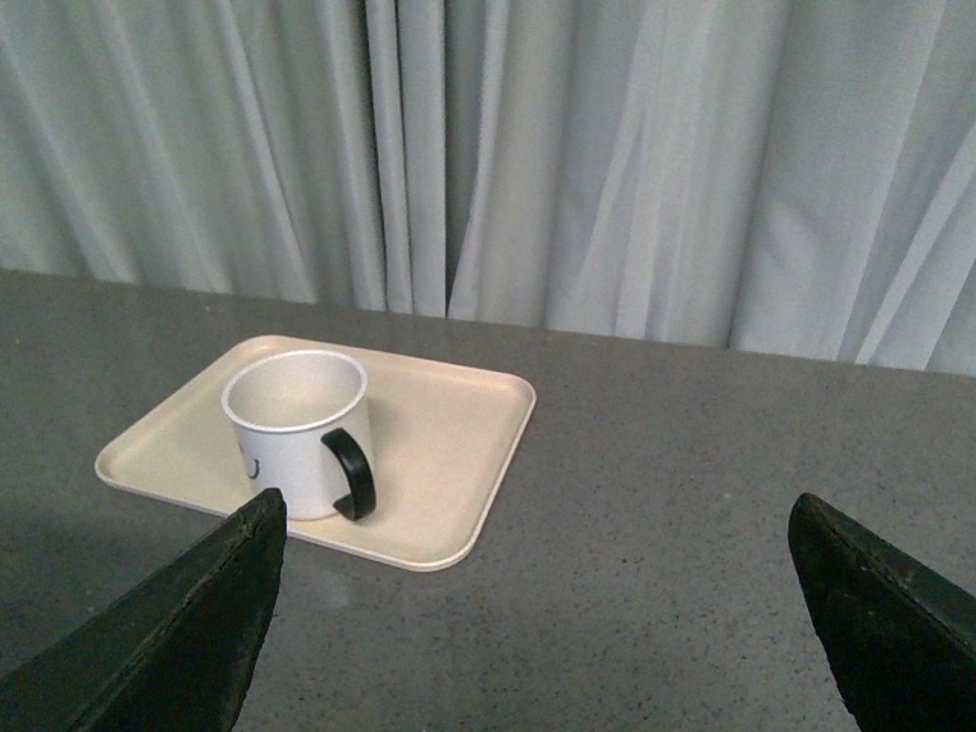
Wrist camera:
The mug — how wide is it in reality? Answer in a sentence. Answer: The mug is roughly 8.3 centimetres across.
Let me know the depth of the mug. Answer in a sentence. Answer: The depth of the mug is 45.8 centimetres.
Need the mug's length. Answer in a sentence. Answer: The longest side of the mug is approximately 12.1 centimetres.
